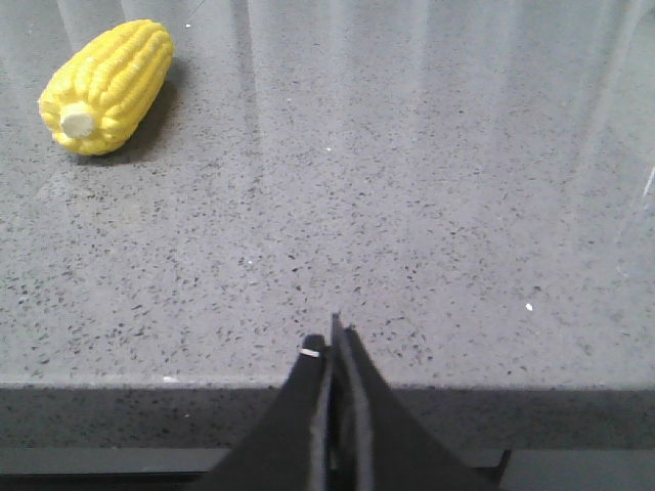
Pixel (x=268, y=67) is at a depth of 41.4 cm.
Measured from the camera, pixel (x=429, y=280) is 20.5 cm away.
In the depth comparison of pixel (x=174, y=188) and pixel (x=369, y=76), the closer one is pixel (x=174, y=188).
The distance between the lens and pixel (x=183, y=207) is 24.9 cm.
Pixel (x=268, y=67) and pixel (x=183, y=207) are 20.8 cm apart.
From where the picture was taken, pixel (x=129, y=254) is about 22.0 cm away.
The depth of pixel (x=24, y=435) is 17.6 cm.
